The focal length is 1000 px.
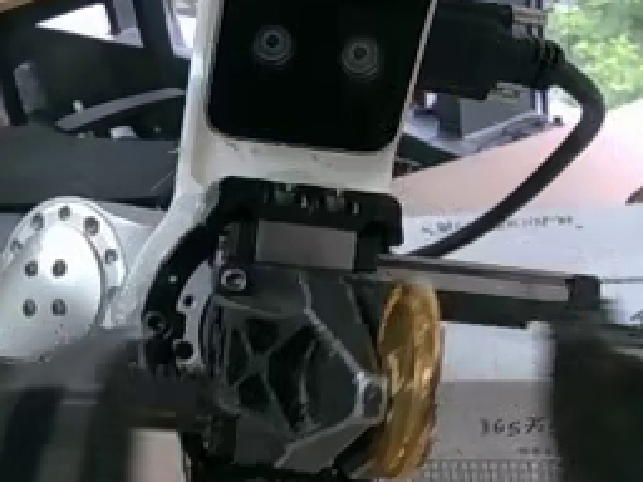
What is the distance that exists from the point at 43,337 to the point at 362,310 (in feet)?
0.50

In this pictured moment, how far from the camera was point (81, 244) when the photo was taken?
30.8cm

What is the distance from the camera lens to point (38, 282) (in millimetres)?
310

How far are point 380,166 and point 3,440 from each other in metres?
0.15

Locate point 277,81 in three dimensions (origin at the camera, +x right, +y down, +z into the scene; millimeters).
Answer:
(-9, -33, 205)

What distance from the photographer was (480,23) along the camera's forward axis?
219mm

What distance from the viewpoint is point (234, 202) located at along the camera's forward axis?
7.82 inches

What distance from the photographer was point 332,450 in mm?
184

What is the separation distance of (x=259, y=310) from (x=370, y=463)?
36 millimetres

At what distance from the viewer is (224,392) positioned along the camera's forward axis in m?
0.18

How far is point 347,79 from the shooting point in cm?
20.8

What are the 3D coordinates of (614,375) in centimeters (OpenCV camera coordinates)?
(2.4, 1.1, 8.5)

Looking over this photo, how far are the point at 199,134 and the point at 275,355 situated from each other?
54 millimetres

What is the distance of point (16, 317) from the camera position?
0.31 metres

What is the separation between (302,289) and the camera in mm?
187

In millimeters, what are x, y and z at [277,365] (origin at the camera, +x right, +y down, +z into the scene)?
(-8, 23, 185)
